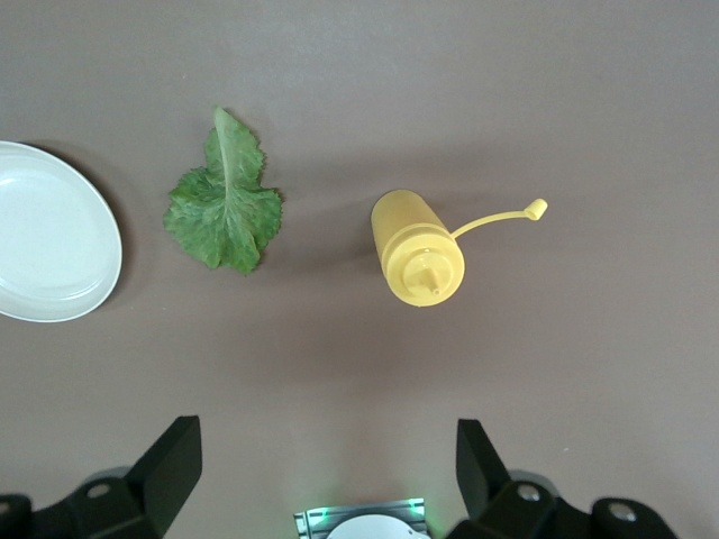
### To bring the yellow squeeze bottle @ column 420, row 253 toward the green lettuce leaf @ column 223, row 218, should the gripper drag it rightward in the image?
no

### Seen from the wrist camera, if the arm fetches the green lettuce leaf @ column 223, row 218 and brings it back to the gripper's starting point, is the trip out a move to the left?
yes

